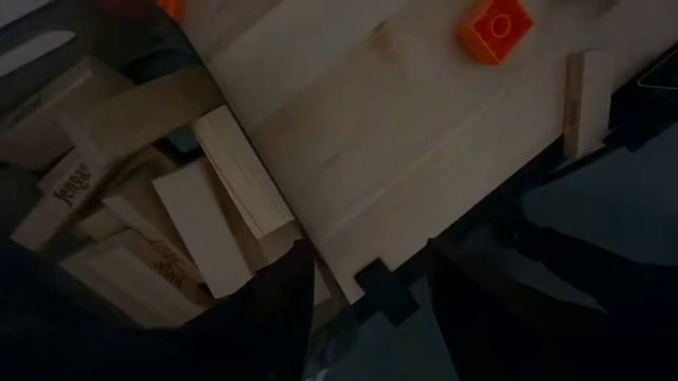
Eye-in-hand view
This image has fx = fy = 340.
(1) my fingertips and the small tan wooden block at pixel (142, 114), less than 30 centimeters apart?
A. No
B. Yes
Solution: B
